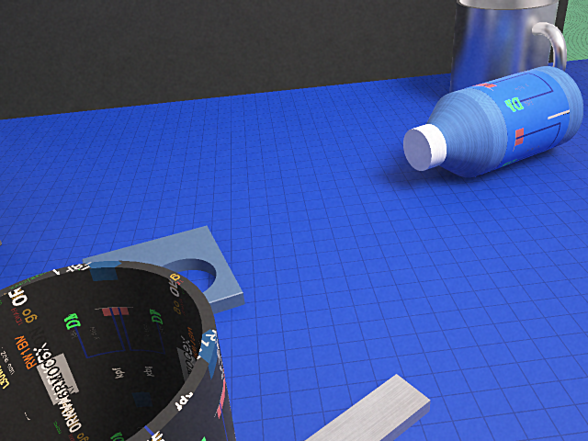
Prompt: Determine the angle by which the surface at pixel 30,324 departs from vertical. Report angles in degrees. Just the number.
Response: 1

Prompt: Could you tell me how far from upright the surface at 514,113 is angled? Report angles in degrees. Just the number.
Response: 37

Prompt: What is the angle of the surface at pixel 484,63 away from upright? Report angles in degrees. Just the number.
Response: 0

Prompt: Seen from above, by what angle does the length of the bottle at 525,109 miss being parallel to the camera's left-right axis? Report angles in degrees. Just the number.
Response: 29

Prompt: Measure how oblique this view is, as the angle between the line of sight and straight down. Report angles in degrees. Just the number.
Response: 58

